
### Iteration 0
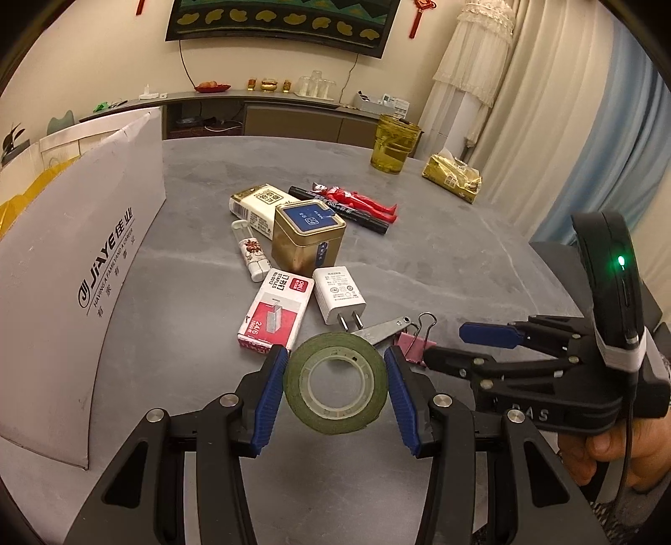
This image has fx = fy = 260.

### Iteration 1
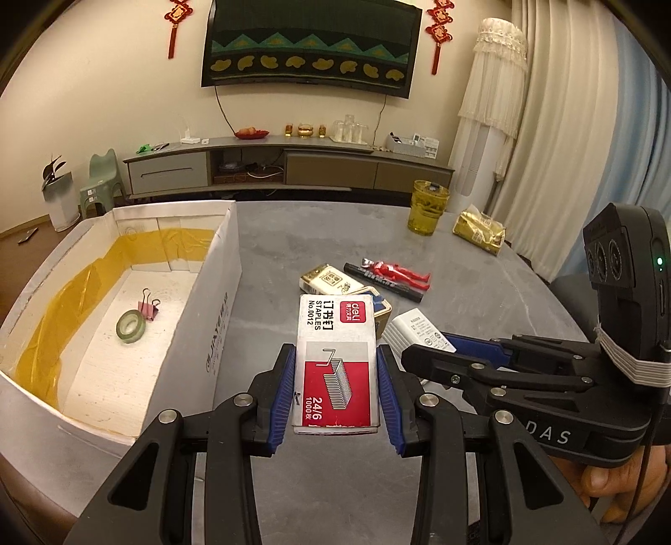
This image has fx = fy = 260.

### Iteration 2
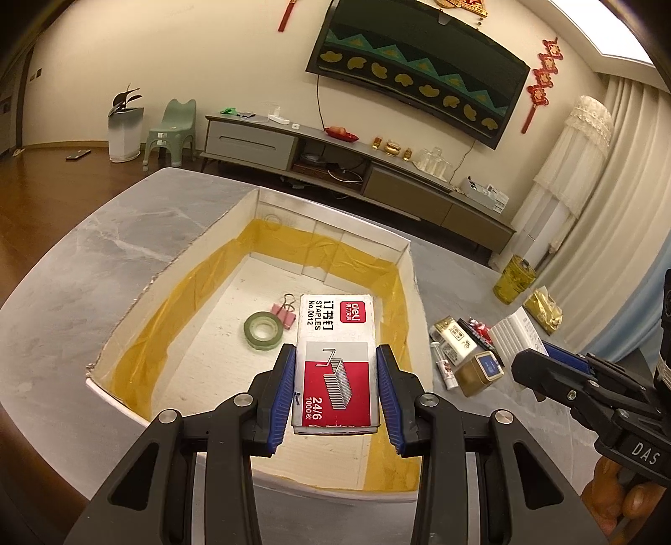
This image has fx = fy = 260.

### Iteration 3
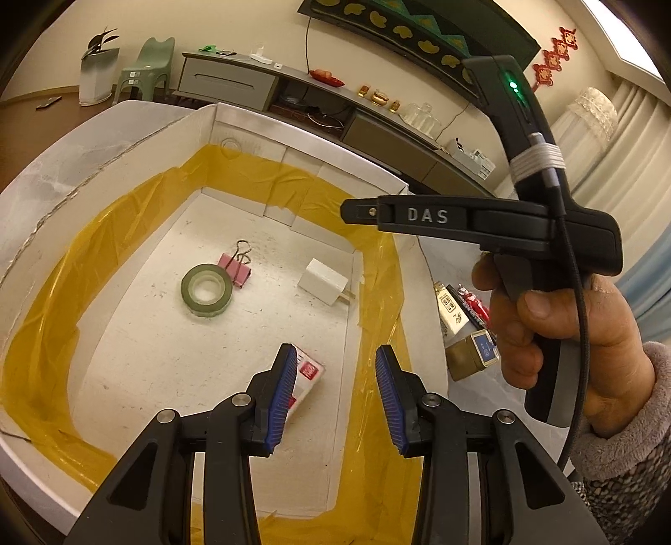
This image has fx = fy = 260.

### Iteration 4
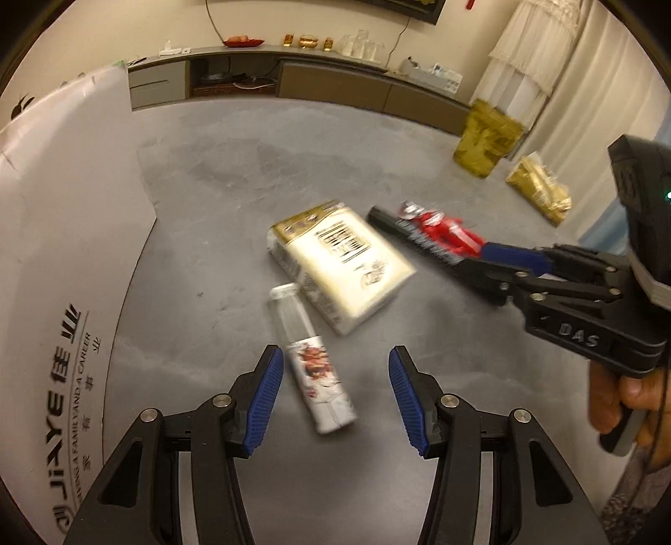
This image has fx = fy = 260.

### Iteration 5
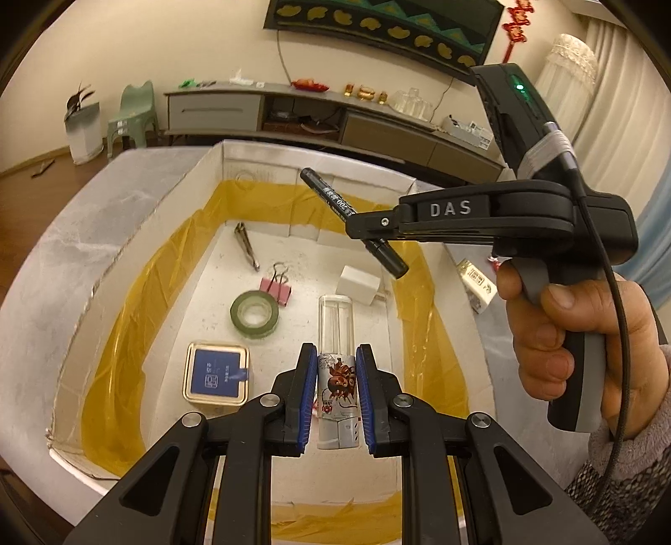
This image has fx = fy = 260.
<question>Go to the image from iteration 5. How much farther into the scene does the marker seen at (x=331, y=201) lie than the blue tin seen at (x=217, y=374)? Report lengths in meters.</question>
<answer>0.046m.</answer>
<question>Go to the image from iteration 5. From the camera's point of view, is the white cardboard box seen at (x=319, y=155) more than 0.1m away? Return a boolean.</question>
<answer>True</answer>
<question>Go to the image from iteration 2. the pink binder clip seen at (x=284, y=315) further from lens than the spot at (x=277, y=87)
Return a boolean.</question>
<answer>False</answer>
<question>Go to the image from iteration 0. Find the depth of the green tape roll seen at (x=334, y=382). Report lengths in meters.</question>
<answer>0.167m.</answer>
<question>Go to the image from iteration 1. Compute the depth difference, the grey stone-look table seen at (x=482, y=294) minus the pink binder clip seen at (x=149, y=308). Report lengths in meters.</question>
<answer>0.138m.</answer>
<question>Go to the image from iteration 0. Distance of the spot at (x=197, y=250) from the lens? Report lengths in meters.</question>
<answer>0.219m.</answer>
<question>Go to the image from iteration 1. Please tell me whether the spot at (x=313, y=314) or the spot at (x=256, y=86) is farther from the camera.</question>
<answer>The spot at (x=256, y=86).</answer>
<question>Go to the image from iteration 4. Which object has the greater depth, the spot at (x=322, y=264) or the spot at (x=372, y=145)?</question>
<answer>The spot at (x=372, y=145).</answer>
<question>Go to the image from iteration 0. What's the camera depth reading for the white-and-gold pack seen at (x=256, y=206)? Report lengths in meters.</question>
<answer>0.246m.</answer>
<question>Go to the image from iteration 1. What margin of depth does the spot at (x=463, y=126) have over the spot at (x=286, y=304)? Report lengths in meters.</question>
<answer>1.106m.</answer>
